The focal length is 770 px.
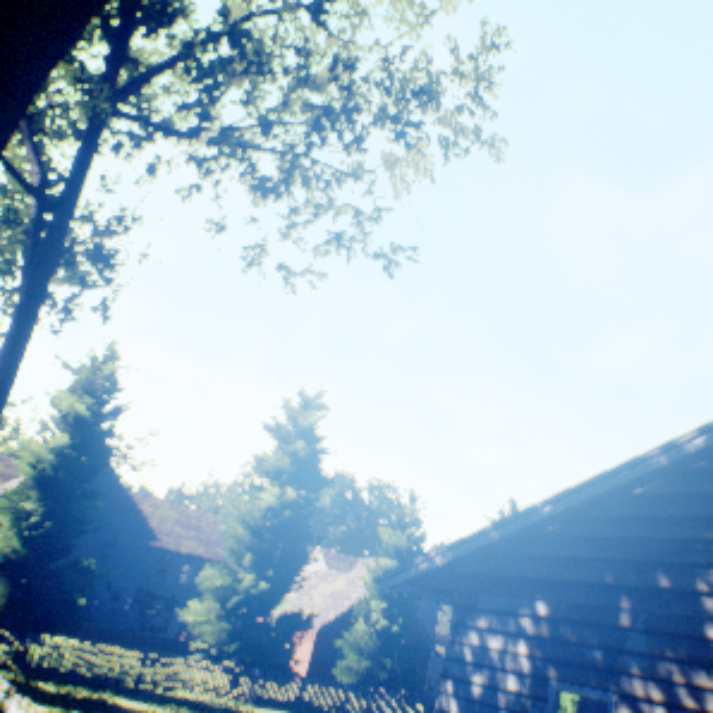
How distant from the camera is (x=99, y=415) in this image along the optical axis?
3213 centimetres

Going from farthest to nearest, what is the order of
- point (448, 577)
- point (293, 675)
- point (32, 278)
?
point (293, 675), point (32, 278), point (448, 577)

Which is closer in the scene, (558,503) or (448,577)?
(558,503)

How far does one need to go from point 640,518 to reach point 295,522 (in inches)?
1076

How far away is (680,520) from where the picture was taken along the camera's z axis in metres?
8.65

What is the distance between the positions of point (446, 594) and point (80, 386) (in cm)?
2484

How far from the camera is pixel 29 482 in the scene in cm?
3097

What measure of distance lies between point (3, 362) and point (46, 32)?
1514 centimetres

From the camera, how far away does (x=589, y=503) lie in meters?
9.69

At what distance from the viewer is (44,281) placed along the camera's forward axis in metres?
17.9

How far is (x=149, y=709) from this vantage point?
83.8 feet

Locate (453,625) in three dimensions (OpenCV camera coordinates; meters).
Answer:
(1.48, 3.96, 11.18)

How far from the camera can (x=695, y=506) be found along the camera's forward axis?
856 centimetres

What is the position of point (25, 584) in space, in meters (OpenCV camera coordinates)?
(-12.20, 8.61, 30.57)

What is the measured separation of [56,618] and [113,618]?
1035 inches

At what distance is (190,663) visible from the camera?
30732 millimetres

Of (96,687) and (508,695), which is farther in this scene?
(96,687)

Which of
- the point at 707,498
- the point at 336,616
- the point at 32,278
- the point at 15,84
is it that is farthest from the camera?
the point at 336,616

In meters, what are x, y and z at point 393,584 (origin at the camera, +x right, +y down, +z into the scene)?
(0.64, 3.54, 11.86)

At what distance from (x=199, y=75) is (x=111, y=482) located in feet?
141

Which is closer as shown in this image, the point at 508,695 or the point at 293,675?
the point at 508,695

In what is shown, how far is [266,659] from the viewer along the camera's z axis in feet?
116

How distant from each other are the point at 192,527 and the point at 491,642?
210 feet
